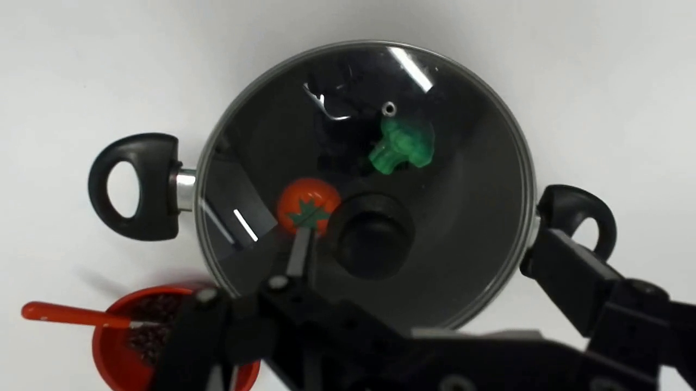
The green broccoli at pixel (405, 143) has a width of 2.0 inches.
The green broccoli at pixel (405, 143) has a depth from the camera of 13.3 inches.
